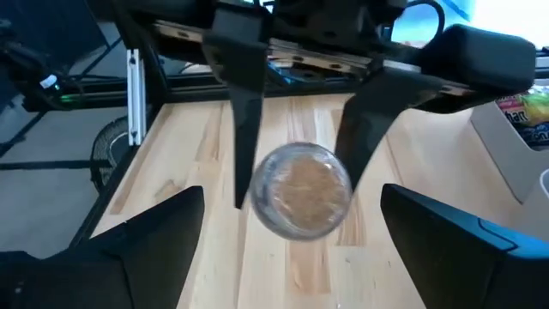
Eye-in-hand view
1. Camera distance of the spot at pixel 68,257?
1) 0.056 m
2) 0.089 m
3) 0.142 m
1
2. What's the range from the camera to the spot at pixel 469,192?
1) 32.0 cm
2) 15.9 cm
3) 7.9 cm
1
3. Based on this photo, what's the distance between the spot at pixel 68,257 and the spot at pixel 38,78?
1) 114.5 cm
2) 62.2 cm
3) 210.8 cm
2
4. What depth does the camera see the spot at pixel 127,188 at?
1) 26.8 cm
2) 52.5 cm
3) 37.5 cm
3
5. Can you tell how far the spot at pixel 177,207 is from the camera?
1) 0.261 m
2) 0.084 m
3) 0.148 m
2
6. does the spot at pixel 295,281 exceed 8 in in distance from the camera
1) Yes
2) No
1
